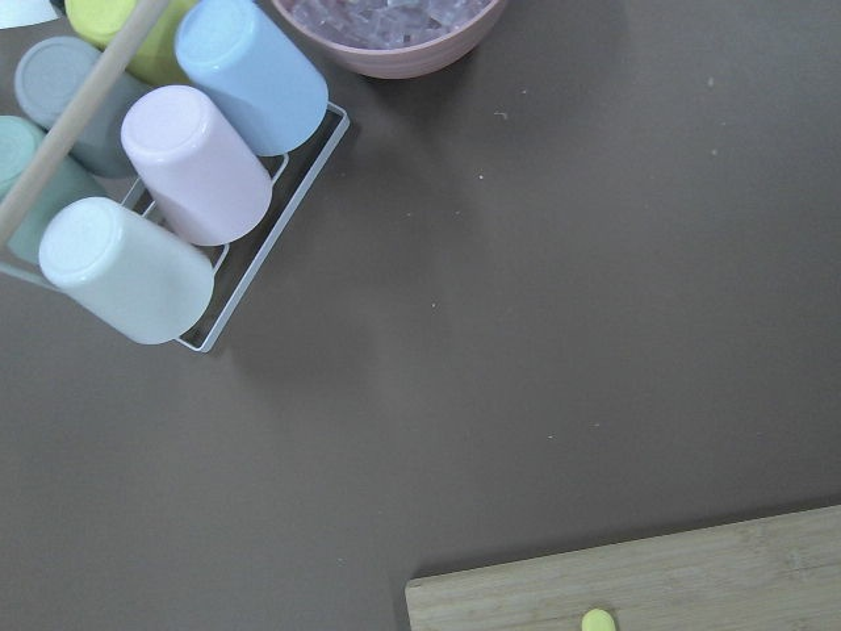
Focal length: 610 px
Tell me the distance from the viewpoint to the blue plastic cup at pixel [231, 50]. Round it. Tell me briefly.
Approximately 0.36 meters.
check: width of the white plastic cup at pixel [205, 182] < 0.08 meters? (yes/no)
yes
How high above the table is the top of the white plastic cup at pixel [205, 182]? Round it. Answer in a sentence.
It reaches 0.16 meters.
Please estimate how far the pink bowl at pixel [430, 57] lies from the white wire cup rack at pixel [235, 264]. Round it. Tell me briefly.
Looks like 0.22 meters.
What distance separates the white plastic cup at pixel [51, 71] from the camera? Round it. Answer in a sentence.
I'd say 0.36 meters.
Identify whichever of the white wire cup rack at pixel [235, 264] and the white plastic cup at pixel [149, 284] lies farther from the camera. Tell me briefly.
The white wire cup rack.
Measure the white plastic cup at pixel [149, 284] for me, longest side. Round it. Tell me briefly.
Looks like 0.10 meters.
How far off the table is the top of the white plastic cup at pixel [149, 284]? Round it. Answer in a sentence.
Its top is 0.17 meters up.
